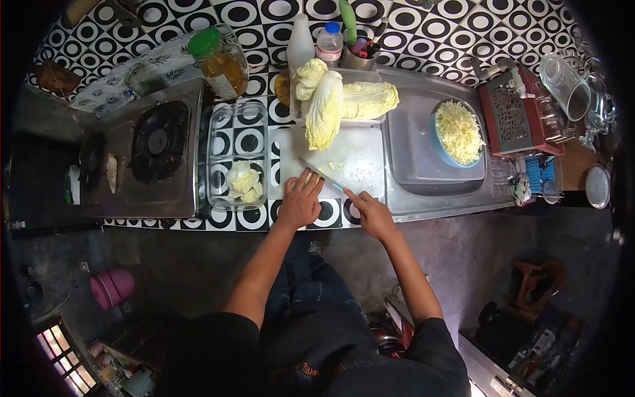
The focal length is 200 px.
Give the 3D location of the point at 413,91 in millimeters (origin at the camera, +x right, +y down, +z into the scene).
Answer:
(331, -345, 577)

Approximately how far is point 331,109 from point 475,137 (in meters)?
0.408

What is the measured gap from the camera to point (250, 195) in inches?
20.63

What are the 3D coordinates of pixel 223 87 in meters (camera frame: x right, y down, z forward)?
(-0.250, -0.282, 0.454)

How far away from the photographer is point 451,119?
0.430 meters

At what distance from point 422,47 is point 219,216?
789mm

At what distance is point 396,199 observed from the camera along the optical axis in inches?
22.28

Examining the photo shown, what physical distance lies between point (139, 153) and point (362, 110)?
60.3 cm

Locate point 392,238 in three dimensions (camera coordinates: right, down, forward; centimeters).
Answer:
(17.8, 10.6, 44.2)

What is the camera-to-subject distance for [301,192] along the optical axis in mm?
509

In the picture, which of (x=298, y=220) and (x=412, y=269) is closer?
(x=412, y=269)

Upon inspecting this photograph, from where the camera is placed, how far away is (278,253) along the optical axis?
0.401 m

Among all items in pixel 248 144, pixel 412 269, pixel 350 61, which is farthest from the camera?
pixel 248 144

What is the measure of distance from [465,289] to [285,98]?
7.270 feet

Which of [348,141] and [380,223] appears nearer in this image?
[380,223]

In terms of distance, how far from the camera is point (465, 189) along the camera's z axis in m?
0.649

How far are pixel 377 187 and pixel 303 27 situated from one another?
0.448 m

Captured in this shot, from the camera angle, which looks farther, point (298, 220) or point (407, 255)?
point (298, 220)

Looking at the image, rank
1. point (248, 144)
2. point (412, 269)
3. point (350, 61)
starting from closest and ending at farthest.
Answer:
point (412, 269)
point (350, 61)
point (248, 144)

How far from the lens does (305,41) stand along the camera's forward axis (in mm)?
369

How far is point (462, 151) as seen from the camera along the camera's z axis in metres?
0.442

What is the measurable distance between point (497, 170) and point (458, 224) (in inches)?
39.62

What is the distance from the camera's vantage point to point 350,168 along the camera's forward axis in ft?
1.801
